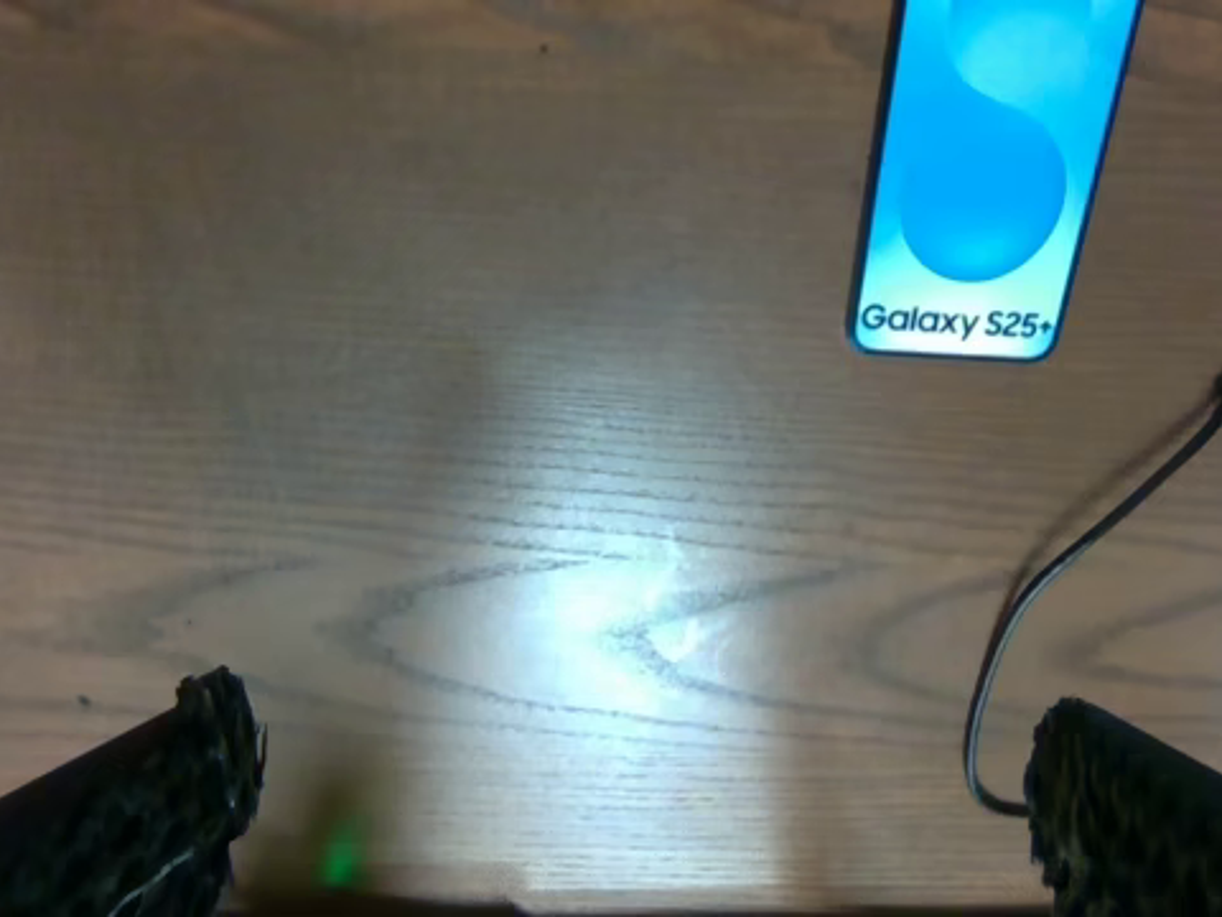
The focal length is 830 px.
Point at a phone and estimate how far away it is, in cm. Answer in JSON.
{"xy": [1006, 67], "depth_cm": 25.6}
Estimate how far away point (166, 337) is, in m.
0.28
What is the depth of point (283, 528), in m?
0.31
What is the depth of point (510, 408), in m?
0.30
